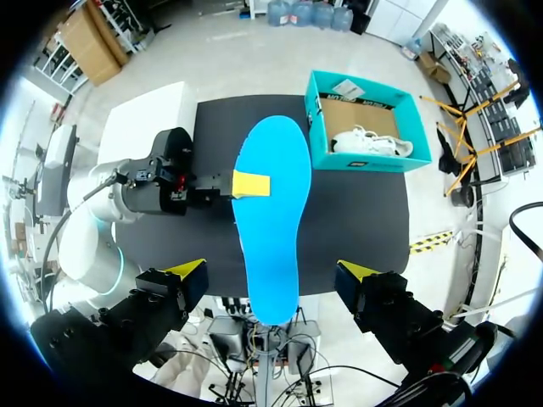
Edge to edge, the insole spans 2.8 inches.
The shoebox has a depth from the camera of 22.6 inches.
